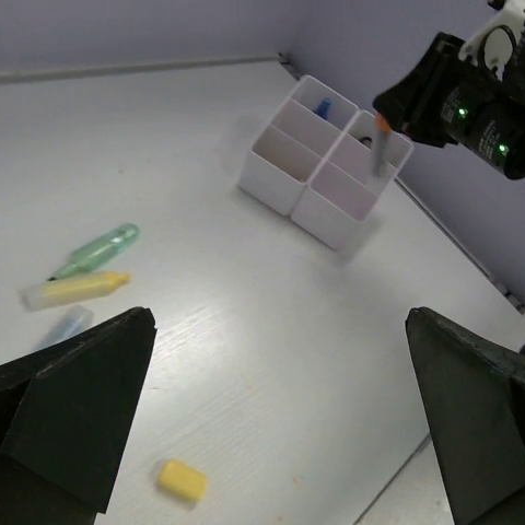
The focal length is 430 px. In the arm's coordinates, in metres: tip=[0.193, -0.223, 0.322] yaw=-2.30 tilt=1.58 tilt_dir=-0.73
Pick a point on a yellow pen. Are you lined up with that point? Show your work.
Yellow pen: pixel (50, 294)
Spot straight below the gripper: (160, 497)
Gap right in the picture ≈ -0.143 m
Gap up in the picture ≈ 0.171 m
Picture right, in the arm's axes = (cos(yaw), sin(yaw)) = (cos(-2.30), sin(-2.30)) = (-0.666, -0.746)
Picture up, in the arm's axes = (-sin(yaw), cos(yaw)) = (0.746, -0.666)
Move = gap right * picture right + gap up * picture up = -0.143 * (-0.666, -0.746) + 0.171 * (0.746, -0.666) = (0.223, -0.007) m
New position = tip + move = (0.193, -0.223) + (0.223, -0.007) = (0.416, -0.230) m
Distance to move = sqrt(0.223^2 + (-0.007)^2) = 0.223 m
Lined up (within 0.02 m)? 0.223 >= 0.02, so no
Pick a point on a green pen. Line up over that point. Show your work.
Green pen: pixel (94, 254)
Spot straight below the gripper: (160, 497)
Gap right in the picture ≈ -0.118 m
Gap up in the picture ≈ 0.231 m
Picture right, in the arm's axes = (cos(yaw), sin(yaw)) = (cos(-2.30), sin(-2.30)) = (-0.666, -0.746)
Picture up, in the arm's axes = (-sin(yaw), cos(yaw)) = (0.746, -0.666)
Move = gap right * picture right + gap up * picture up = -0.118 * (-0.666, -0.746) + 0.231 * (0.746, -0.666) = (0.251, -0.066) m
New position = tip + move = (0.193, -0.223) + (0.251, -0.066) = (0.444, -0.289) m
Distance to move = sqrt(0.251^2 + (-0.066)^2) = 0.260 m
Already lined up (within 0.02 m)? 0.260 >= 0.02, so no
